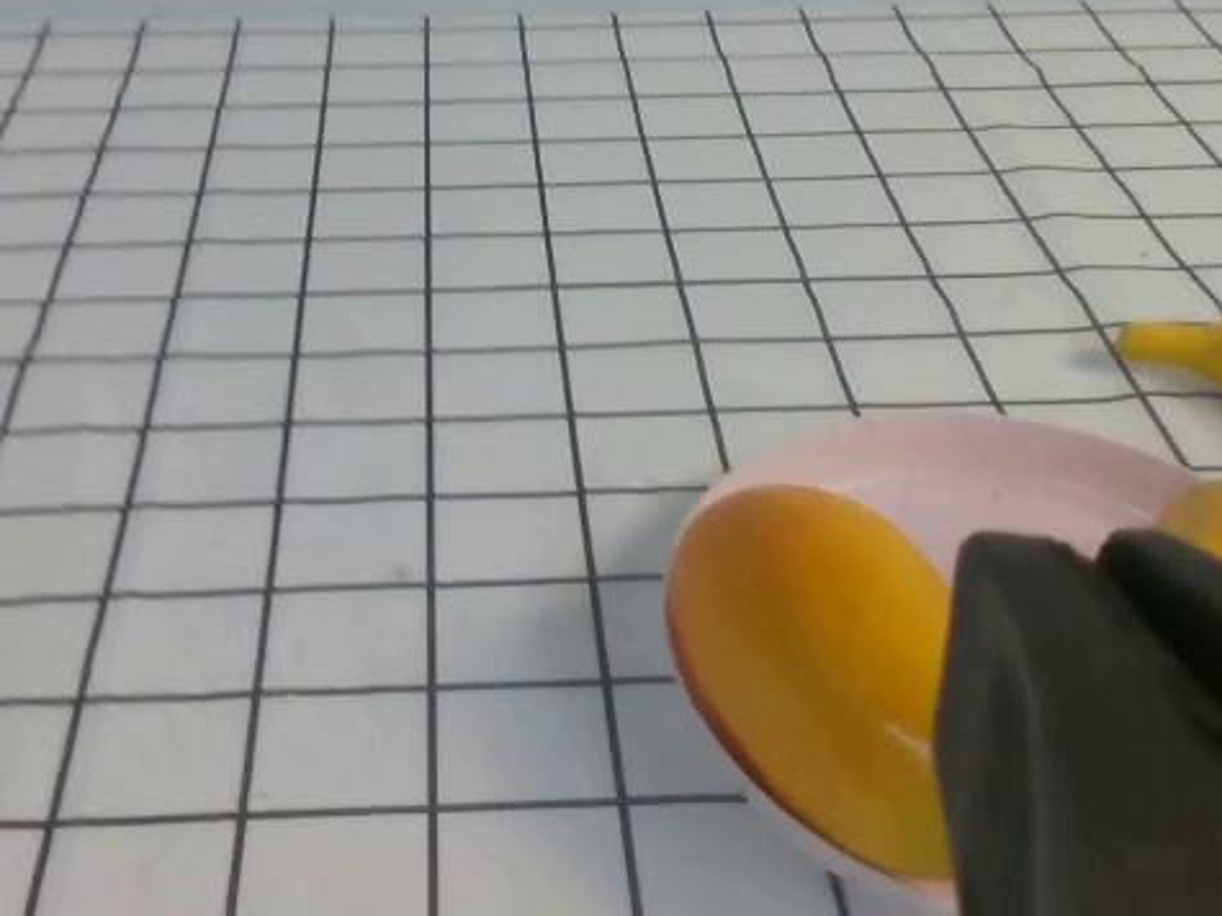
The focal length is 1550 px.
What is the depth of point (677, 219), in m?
0.635
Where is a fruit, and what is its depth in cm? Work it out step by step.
Pixel: (806, 608)
Edge pixels: (806, 489), (809, 824)
Apparent size = sqrt((809 - 806)^2 + (824 - 489)^2) = 335 px
True size: about 8.0 cm
Distance = focal length * true size / apparent size = 1550 * 8.0 / 335 = 37.0 cm
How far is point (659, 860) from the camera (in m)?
0.381
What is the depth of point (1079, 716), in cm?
8.4
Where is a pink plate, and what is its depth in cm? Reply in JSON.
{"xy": [948, 477], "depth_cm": 48.6}
